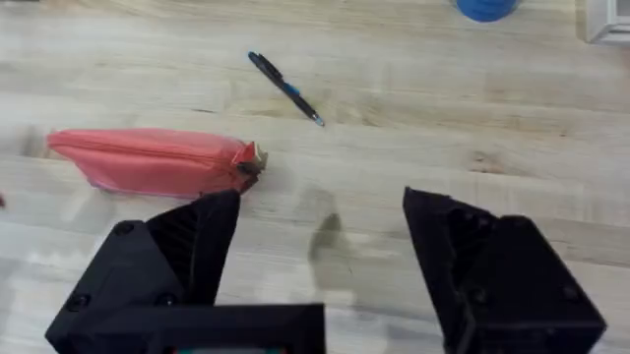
Q1. Who is nearer to the camera, the black pen or the bag?
A1. bag

Q2. I'm curious how wide the bag is. In centimeters, please. No need to be exact.
A2. 8

